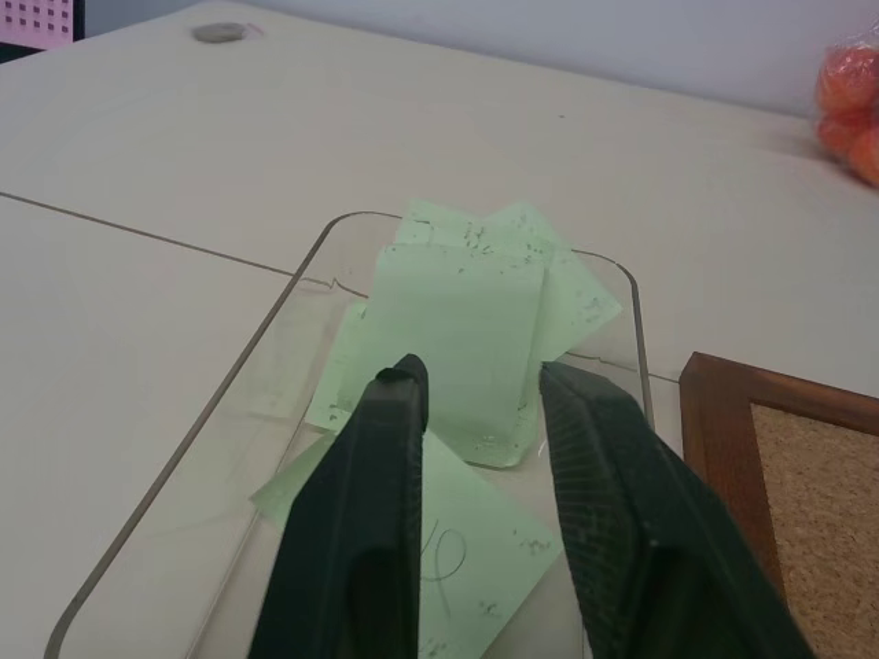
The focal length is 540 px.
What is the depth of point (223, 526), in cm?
14.9
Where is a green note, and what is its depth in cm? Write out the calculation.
Position in the image: (456, 308)
Edges: (363, 334), (529, 366)
Size in the image = √((529 − 363)² + (366 − 334)²) = 169 px
Real size ≈ 5.6 cm
Distance = focal length × real size / size in the image = 540 × 5.6 / 169 = 17.9 cm
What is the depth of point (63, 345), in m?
0.20
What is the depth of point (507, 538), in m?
0.15
